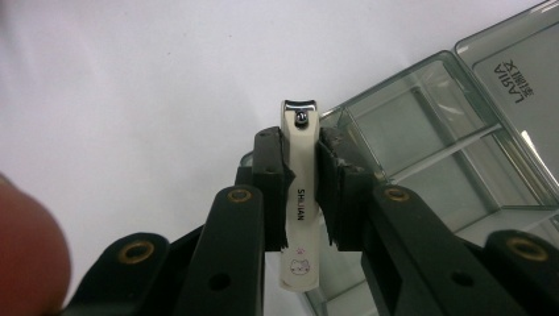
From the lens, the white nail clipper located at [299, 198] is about 10 cm away.
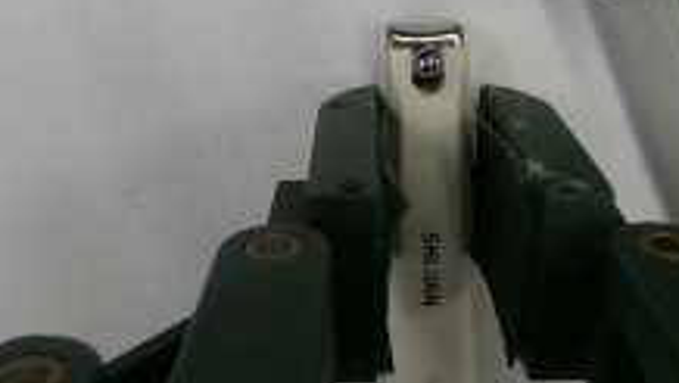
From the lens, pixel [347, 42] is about 10 cm away.
